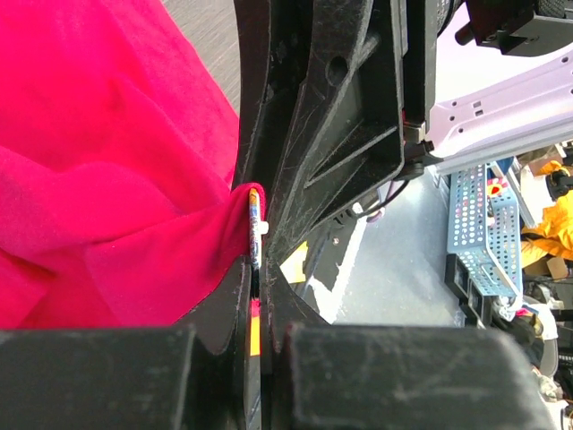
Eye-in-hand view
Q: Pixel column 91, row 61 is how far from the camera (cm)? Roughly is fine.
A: Roughly 35 centimeters.
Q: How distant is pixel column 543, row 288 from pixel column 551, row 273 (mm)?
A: Just about 683 millimeters.
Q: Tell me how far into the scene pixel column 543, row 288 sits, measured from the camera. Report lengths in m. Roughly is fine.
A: It's roughly 3.33 meters from the lens.
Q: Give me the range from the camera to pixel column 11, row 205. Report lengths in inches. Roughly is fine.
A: That's 10 inches.
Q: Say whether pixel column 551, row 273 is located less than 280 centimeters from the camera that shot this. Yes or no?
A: no
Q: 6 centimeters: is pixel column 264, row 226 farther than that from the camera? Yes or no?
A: yes
